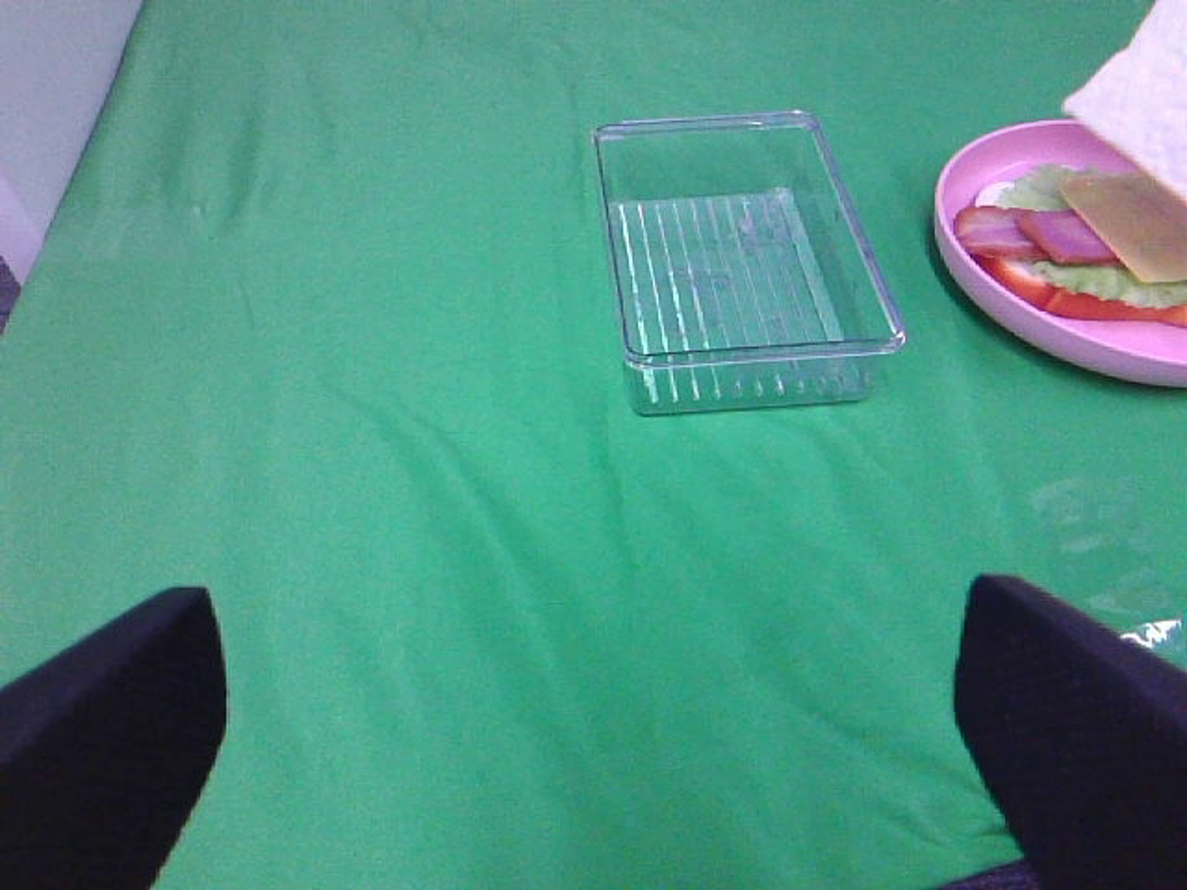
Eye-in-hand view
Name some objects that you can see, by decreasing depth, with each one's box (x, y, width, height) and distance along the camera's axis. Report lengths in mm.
- lettuce leaf: [996, 163, 191, 145]; 536 mm
- clear plastic tray: [594, 111, 311, 302]; 530 mm
- ham slice: [953, 206, 95, 54]; 508 mm
- ham slice: [1018, 210, 100, 55]; 499 mm
- pink plate: [935, 119, 252, 269]; 481 mm
- bread slice: [1063, 0, 124, 202]; 453 mm

